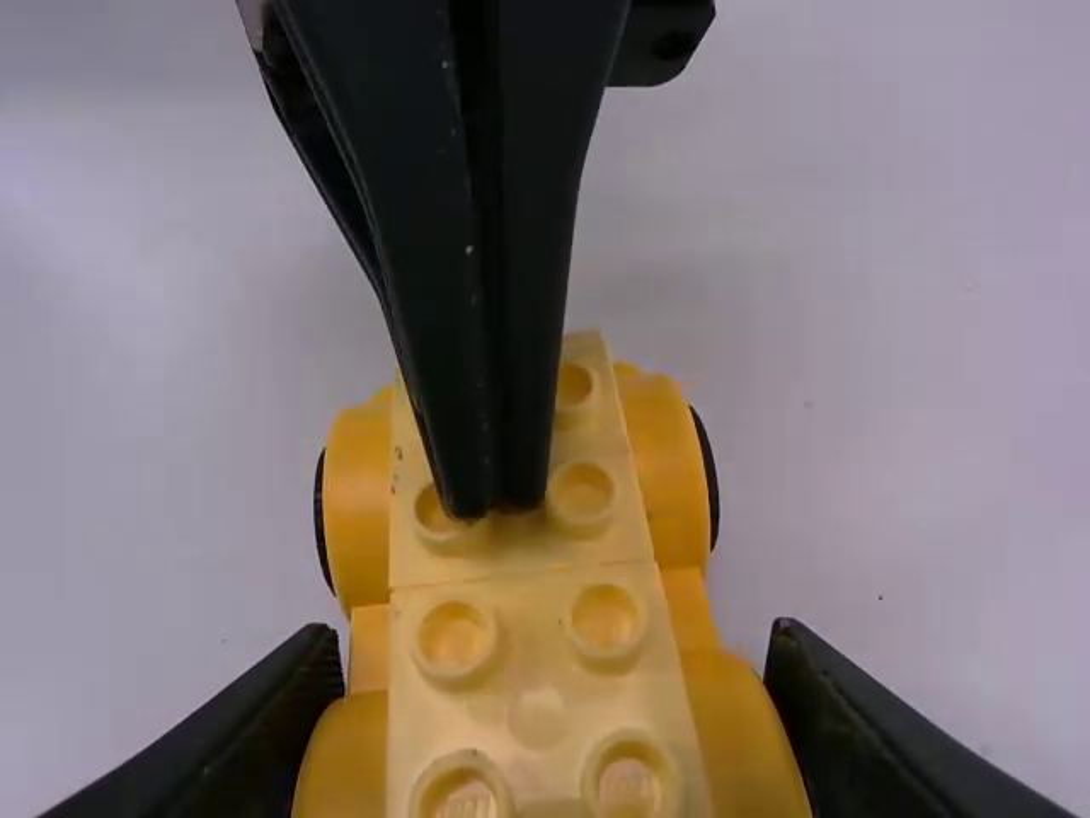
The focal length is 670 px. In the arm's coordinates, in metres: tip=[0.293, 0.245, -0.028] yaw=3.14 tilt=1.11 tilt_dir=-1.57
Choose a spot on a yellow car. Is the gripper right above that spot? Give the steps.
Yellow car: at (537, 684)
Going straight down, the gripper lands at: (551, 661)
Offset right in the image: about -0.001 m
Offset up in the image: about -0.009 m
Image right, in the arm's axes = (cos(yaw), sin(yaw)) = (cos(3.14), sin(3.14)) = (-1.000, 0.002)
Image up, in the arm's axes = (-sin(yaw), cos(yaw)) = (-0.002, -1.000)
Move = offset right * image right + offset up * image up = -0.001 * (-1.000, 0.002) + (-0.009) * (-0.002, -1.000) = (0.001, 0.009) m
New position = tip + move = (0.293, 0.245) + (0.001, 0.009) = (0.294, 0.254) m
Length of the move = sqrt(0.001^2 + 0.009^2) = 0.009 m
Lined up (within 0.02 m)? 0.009 < 0.02, so yes
